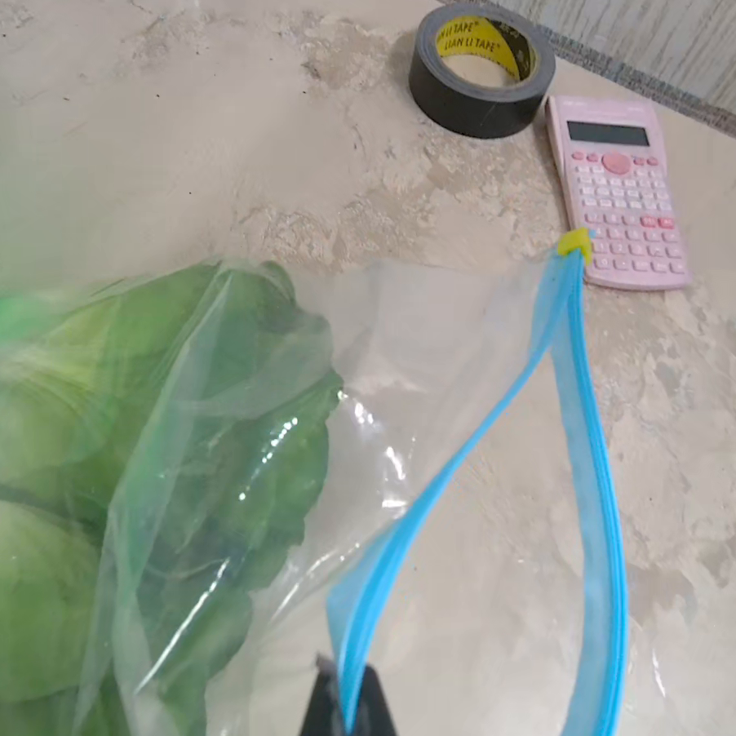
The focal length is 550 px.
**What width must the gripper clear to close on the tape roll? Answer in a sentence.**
I'd put it at 10.1 centimetres.

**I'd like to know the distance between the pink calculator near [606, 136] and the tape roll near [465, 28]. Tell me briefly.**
Straight line: 13.7 centimetres.

